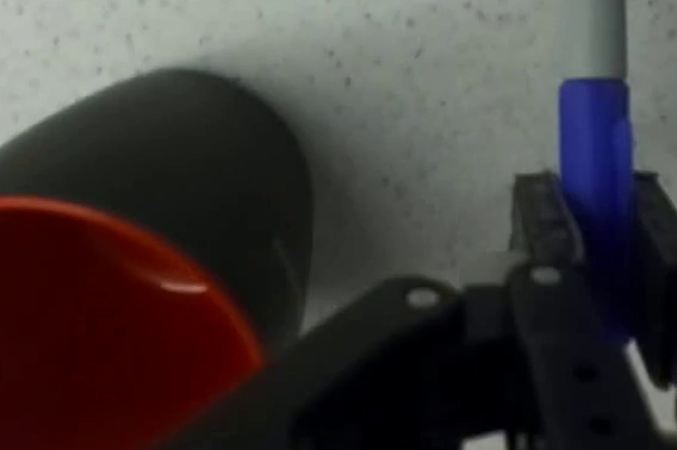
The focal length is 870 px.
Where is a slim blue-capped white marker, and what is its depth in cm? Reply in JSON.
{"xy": [591, 93], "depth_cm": 15.9}
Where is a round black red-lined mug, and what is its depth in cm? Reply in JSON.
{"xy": [78, 295], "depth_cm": 24.2}
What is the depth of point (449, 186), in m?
0.248
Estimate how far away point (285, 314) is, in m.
0.187
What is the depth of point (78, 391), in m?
0.223
